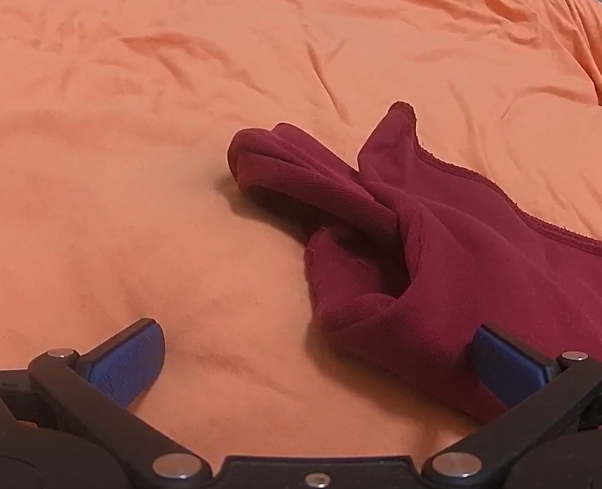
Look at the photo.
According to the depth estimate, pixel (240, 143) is 0.213 meters from the camera.
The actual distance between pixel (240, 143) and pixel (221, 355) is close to 0.102 meters.
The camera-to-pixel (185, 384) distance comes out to 0.143 meters.
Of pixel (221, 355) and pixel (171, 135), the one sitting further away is pixel (171, 135).
